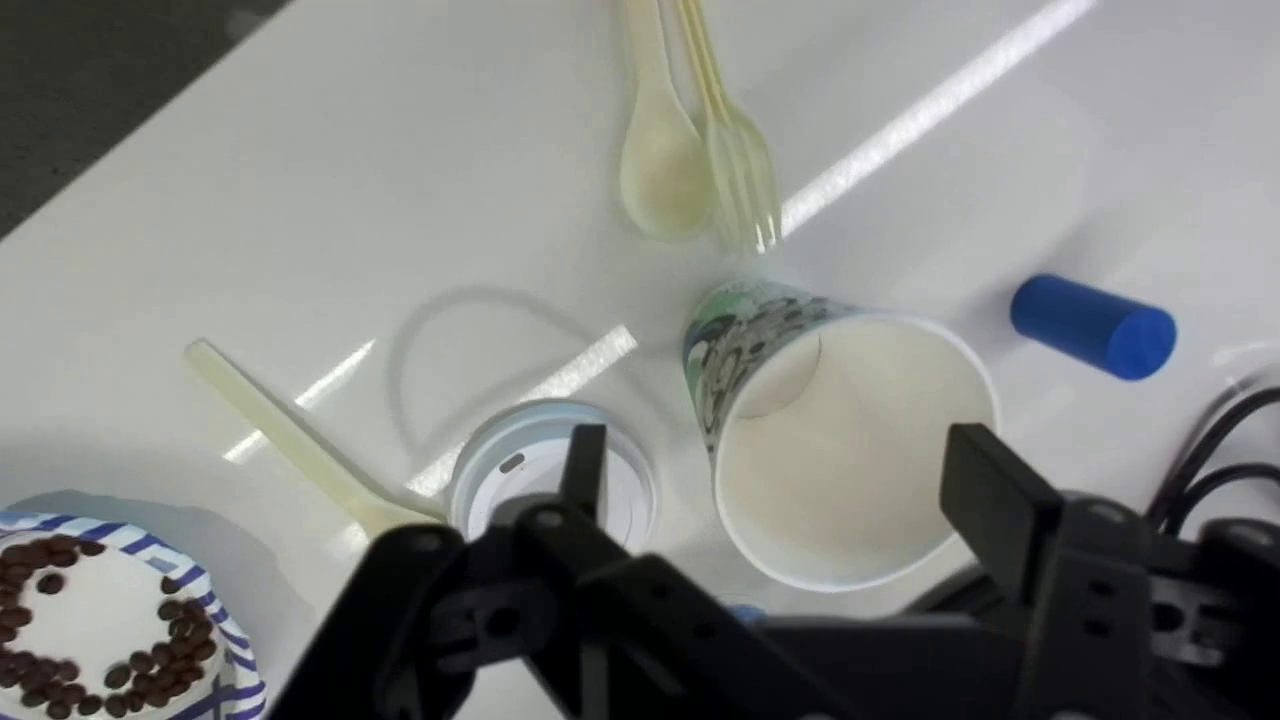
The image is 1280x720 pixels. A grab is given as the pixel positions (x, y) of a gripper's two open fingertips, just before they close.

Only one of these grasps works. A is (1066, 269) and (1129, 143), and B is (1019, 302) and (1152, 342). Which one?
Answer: B

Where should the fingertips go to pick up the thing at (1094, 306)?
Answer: [[1056, 380], [1117, 266]]

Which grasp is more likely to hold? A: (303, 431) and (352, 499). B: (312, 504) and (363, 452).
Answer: B

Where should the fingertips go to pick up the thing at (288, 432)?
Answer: [[300, 495], [357, 436]]

